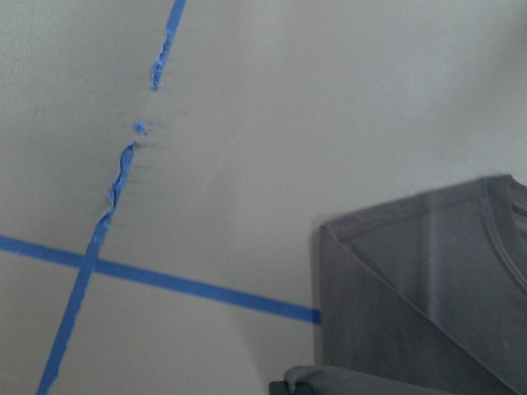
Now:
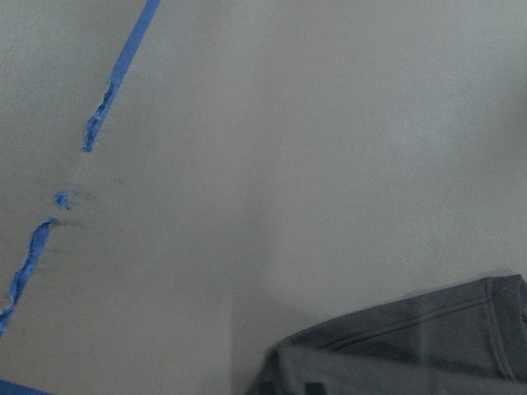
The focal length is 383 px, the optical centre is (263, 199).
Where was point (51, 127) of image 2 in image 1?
[123, 72]
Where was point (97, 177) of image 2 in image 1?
[165, 109]
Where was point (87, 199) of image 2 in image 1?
[160, 127]
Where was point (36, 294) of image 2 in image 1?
[130, 199]
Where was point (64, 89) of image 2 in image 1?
[129, 41]
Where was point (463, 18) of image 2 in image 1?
out of view
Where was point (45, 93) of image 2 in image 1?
[115, 45]
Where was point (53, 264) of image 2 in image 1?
[139, 177]
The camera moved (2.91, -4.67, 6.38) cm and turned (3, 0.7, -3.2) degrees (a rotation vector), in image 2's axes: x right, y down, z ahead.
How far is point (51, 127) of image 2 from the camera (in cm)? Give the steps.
Match in image 1: (123, 72)
Lens distortion: small
Corrected for the turn = (123, 72) rotated by (-3, -0.7, 3.2) degrees = (127, 86)
Shift in x = 127 - 51 = 76 px
Pixels from centre = 127 - 263 = -136 px
Depth = (focal length * move right - pixels from centre * move ahead) / shift = (383 * 2.91 - (-136) * 6.38) / 76 = (1114.53 - (-867.68)) / 76 = 1982.21 / 76 = 26.1 cm
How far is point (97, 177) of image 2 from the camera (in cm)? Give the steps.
Match in image 1: (165, 109)
Lens distortion: small
Corrected for the turn = (165, 109) rotated by (-3, -0.7, 3.2) degrees = (166, 124)
Shift in x = 166 - 97 = 69 px
Pixels from centre = 166 - 263 = -97 px
Depth = (focal length * move right - pixels from centre * move ahead) / shift = (383 * 2.91 - (-97) * 6.38) / 69 = (1114.53 - (-618.86)) / 69 = 1733.39 / 69 = 25.1 cm
